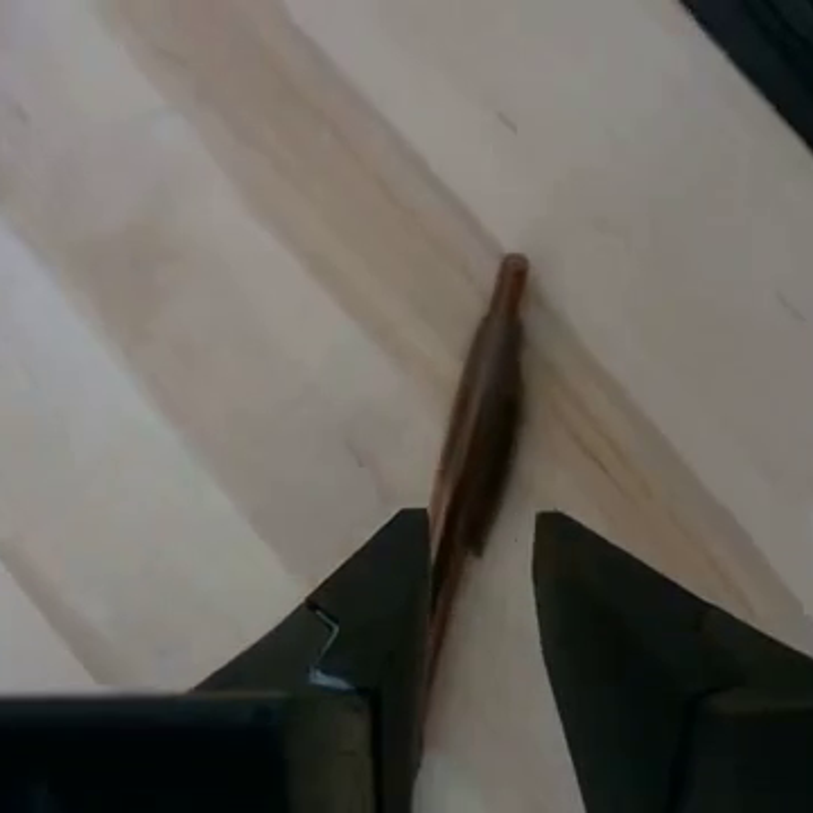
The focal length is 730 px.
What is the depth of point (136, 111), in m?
0.167
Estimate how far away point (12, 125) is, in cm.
16.7
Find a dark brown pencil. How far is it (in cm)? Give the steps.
Position in the image: (475, 430)
Edges: (436, 480), (500, 496)
Span in the image = √((500 − 436)² + (496 − 480)²) = 66 px
Actual span ≈ 1.4 cm
Distance = focal length × actual span ÷ span in the image = 730 × 1.4 ÷ 66 = 15.5 cm
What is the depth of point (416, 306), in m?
0.165
